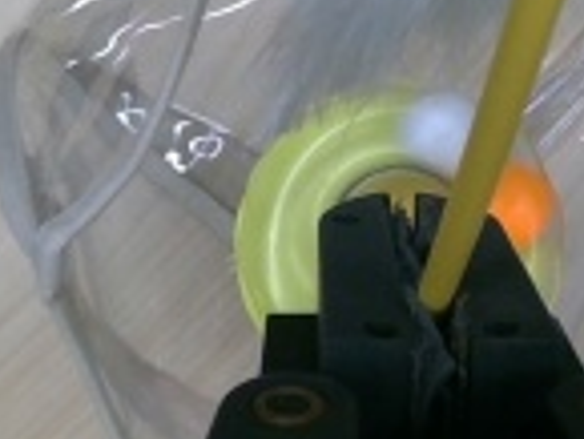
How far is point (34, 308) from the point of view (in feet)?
1.316

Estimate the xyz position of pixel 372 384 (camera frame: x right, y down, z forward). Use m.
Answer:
(0.008, 0.016, 0.086)

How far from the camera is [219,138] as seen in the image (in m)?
0.382

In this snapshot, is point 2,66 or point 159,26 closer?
point 2,66

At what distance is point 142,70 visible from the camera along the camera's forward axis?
382 mm

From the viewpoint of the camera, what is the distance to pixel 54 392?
403 mm

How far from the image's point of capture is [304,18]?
37.5 cm

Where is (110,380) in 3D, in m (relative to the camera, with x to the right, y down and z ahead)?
(-0.053, 0.047, 0.259)

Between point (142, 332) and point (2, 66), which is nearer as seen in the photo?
point (2, 66)

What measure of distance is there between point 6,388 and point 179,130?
0.144 m

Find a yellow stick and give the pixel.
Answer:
(521,26)

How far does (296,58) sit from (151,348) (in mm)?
144

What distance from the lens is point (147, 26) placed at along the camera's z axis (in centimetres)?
38.1

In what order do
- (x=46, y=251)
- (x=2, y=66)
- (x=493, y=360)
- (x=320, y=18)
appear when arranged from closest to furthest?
(x=493, y=360), (x=46, y=251), (x=2, y=66), (x=320, y=18)

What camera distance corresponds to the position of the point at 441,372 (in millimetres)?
89

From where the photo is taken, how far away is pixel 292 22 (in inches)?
14.81

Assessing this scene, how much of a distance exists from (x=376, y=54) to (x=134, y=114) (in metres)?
0.107

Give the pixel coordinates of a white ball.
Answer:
[441,126]
